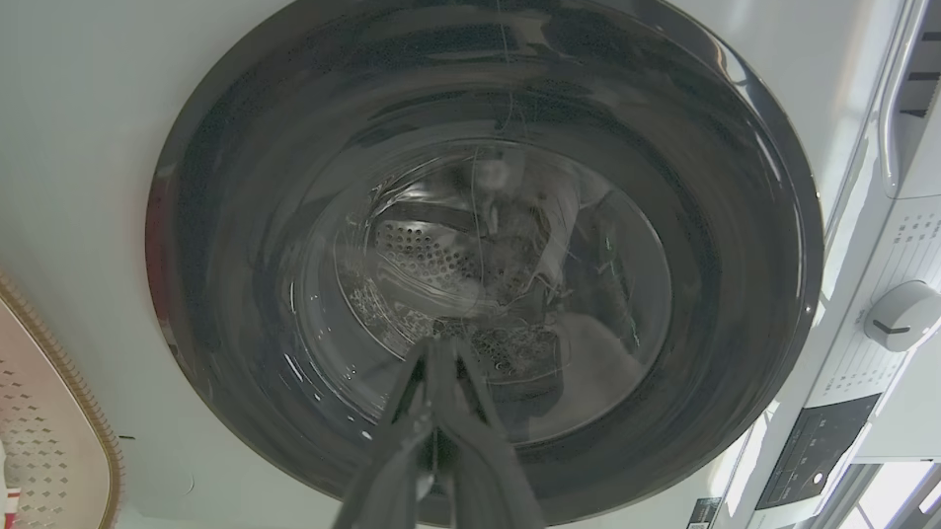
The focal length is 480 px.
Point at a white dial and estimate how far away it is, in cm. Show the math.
Position in the image: (905, 315)
Opposite edges: (885, 293), (925, 338)
Size in pixels = sqrt((925 - 885)^2 + (338 - 293)^2) = 60 px
Physical size ≈ 4.5 cm
Depth = focal length * physical size / size in pixels = 480 * 4.5 / 60 = 36.0 cm
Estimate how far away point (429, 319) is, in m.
0.45
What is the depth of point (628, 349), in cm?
40.5
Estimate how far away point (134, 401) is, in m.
0.49
